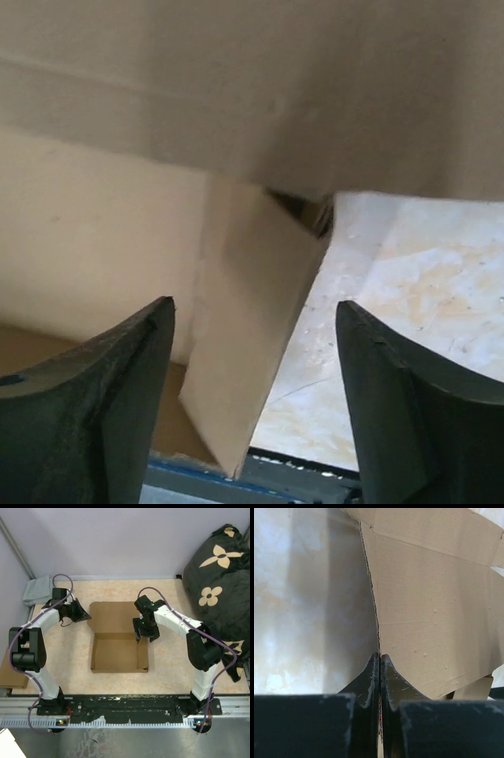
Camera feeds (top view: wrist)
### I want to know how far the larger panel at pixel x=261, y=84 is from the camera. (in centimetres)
It's about 10.6 centimetres away.

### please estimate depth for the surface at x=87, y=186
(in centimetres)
19.2 centimetres.

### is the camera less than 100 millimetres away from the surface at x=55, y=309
No

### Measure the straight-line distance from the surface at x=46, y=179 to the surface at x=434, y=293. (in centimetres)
Around 19.5 centimetres, point to point.

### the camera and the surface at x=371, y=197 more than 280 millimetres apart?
No

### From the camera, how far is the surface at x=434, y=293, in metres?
0.201 metres.

